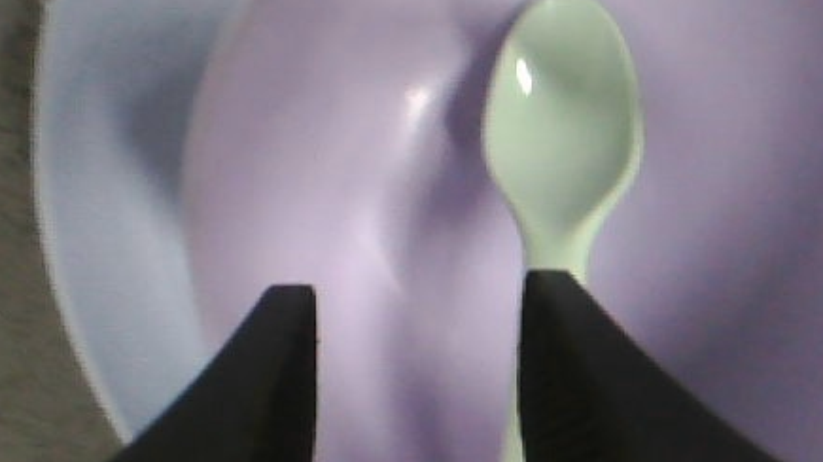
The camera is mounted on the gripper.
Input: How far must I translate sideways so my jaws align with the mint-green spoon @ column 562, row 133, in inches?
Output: Right 1.3 in
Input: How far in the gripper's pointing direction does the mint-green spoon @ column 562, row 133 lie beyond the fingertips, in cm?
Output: 8.1 cm
